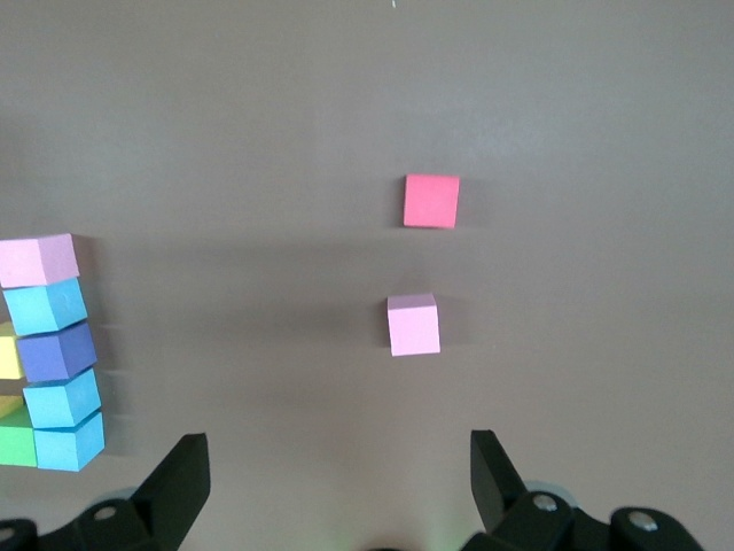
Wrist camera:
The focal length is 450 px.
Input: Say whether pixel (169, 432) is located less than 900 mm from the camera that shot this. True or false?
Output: true
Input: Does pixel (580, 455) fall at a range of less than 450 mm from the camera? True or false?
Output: false
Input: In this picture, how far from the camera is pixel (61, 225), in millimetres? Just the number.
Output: 608
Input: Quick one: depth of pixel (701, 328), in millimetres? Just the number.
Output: 585
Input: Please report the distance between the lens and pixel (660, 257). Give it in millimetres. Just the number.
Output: 568
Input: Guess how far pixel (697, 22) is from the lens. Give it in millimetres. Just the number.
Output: 508
